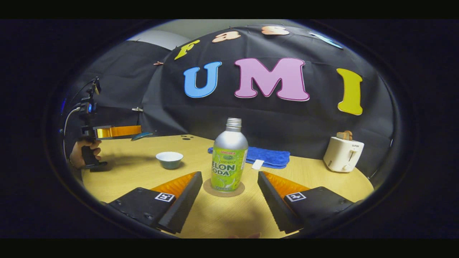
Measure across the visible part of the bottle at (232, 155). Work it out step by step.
Physical size ≈ 6.3 cm
Opposite edges: (212, 152), (246, 157)
Size in pixels = √((246 - 212)² + (157 - 152)²) = 34 px
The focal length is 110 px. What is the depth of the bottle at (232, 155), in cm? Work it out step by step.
Depth = focal length × physical size / size in pixels = 110 × 6.3 / 34 = 20.4 cm
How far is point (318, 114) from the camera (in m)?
0.360
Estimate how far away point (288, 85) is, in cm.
38.9
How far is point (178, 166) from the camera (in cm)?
29.7
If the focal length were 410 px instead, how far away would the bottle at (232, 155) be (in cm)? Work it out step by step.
Depth = focal length × physical size / size in pixels = 410 × 6.3 / 34 = 76.0 cm
